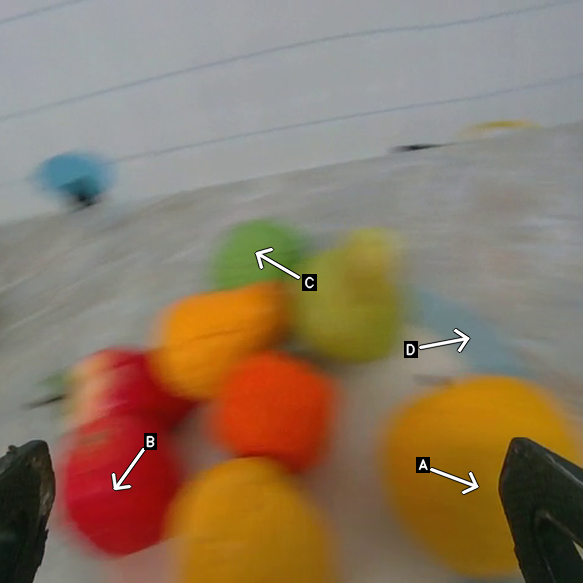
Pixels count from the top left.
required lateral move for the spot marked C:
Left
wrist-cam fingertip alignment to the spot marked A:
7 cm right, 6 cm down
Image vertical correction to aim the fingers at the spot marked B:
Down
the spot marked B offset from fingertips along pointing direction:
8 cm
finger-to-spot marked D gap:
23 cm
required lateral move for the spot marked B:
Left
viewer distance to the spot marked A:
16 cm
